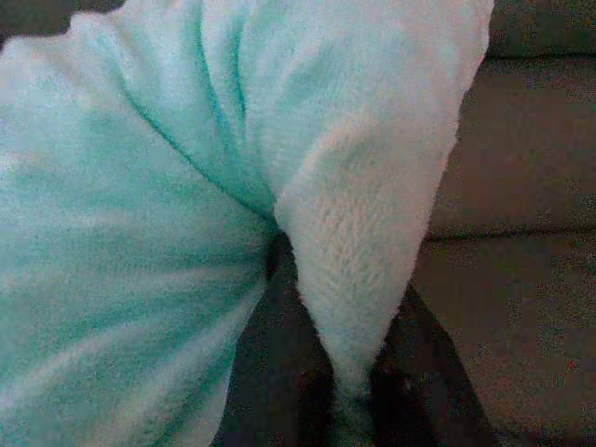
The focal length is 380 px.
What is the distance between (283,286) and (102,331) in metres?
0.04

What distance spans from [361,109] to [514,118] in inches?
20.04

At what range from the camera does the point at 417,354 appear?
0.193 feet

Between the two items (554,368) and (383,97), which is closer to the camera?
(383,97)

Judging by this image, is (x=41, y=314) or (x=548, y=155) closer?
(x=41, y=314)

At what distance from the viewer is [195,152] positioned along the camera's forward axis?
0.288 ft

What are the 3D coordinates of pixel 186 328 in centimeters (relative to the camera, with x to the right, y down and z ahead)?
(-2.4, 2.4, 8.3)

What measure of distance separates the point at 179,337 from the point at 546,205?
1.773 feet

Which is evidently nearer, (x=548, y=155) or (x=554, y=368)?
(x=554, y=368)

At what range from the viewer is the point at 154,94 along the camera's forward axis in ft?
0.29

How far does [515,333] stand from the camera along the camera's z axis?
41.7cm

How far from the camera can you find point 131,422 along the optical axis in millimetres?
69

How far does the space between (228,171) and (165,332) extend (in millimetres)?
38

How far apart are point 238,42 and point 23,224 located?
0.06 m

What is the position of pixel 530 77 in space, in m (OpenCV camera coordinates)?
(0.299, -0.183, 0.483)

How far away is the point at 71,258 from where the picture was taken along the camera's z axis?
7.6 centimetres

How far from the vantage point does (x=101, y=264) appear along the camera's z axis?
3.05 inches

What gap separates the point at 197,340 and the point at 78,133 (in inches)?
2.08

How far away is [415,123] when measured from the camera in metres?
0.06

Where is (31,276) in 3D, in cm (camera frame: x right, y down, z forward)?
(-5.2, 1.1, 7.2)

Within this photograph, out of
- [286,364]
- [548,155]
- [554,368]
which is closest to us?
[286,364]

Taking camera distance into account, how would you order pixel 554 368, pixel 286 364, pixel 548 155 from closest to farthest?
pixel 286 364
pixel 554 368
pixel 548 155

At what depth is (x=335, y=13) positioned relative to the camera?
6.8cm
